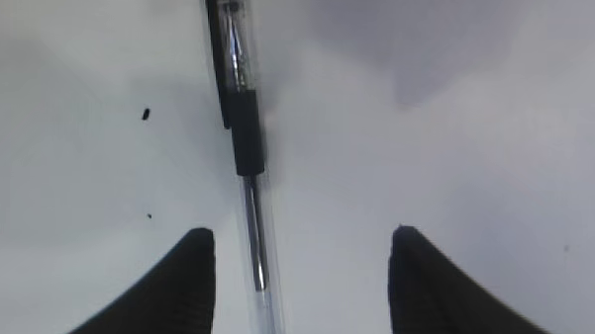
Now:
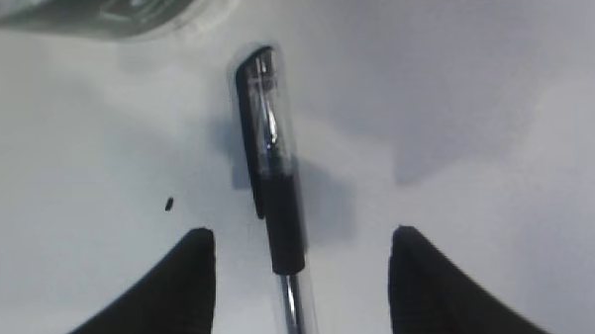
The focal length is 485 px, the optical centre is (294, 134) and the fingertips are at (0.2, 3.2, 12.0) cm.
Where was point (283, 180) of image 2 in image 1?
[247, 93]
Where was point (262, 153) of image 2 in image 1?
[229, 68]
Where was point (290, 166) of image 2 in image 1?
[253, 81]
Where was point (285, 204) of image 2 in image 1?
[248, 114]
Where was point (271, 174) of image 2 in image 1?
[237, 87]
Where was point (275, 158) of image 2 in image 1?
[240, 73]
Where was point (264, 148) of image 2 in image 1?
[231, 64]
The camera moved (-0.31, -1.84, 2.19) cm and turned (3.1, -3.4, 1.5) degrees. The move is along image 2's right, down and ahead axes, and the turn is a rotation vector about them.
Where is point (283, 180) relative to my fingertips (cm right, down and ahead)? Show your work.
Match in image 1: (247, 93)
Lens distortion: small
With the camera's turn undone = (247, 93) rotated by (-3.1, 3.4, -1.5) degrees = (275, 120)
Parallax in y = 120 - 180 = -60 px
Pixels from centre = 120 - 134 = -14 px
Depth = (focal length · move down - pixels from centre · move ahead) / parallax = (485 · (-1.84) - (-14) · 2.19) / (-60) = (-892.4 - (-30.66)) / (-60) = -861.74 / (-60) = 14.4 cm
Right of the camera = (x - centre x) · depth / focal length = (283 - 294) · 14.4 / 485 = -0.3 cm
Down from the camera = (y - centre y) · depth / focal length = (180 - 134) · 14.4 / 485 = 1.4 cm
Offset = (right, down, depth) - fingertips = (-0.3, 1.4, 14.4) - (0.2, 3.2, 12.0) = (-0.5, -1.8, 2.4) cm
Would the fingertips close on that exact spot? no
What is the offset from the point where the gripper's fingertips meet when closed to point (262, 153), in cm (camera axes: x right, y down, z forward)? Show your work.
Match in image 1: (229, 68)
Lens distortion: small
With the camera's turn undone = (229, 68) rotated by (-3.1, 3.4, -1.5) degrees = (257, 96)
Parallax in y = 96 - 153 = -57 px
Pixels from centre = 96 - 134 = -38 px
Depth = (focal length · move down - pixels from centre · move ahead) / parallax = (485 · (-1.84) - (-38) · 2.19) / (-57) = (-892.4 - (-83.22)) / (-57) = -809.18 / (-57) = 14.2 cm
Right of the camera = (x - centre x) · depth / focal length = (262 - 294) · 14.2 / 485 = -0.9 cm
Down from the camera = (y - centre y) · depth / focal length = (153 - 134) · 14.2 / 485 = 0.6 cm
Offset = (right, down, depth) - fingertips = (-0.9, 0.6, 14.2) - (0.2, 3.2, 12.0) = (-1.1, -2.6, 2.2) cm
Would the fingertips close on that exact spot? no
